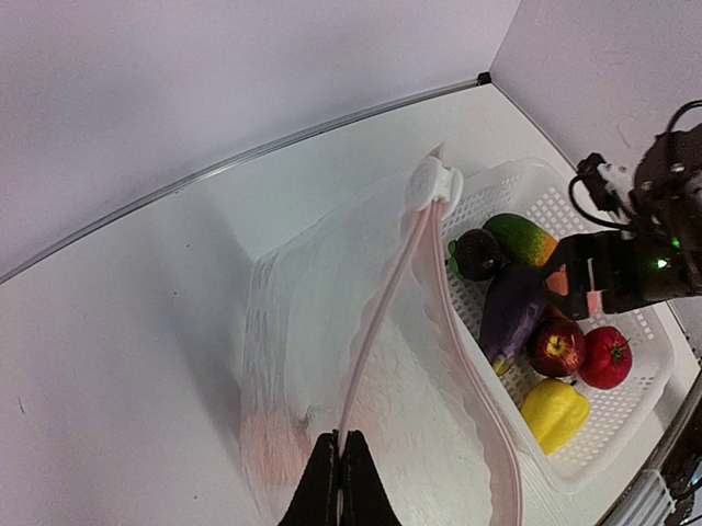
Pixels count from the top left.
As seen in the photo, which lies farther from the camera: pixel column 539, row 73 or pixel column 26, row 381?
Pixel column 539, row 73
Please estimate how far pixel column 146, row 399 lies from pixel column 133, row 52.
38.1 centimeters
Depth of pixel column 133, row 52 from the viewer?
31.1 centimeters
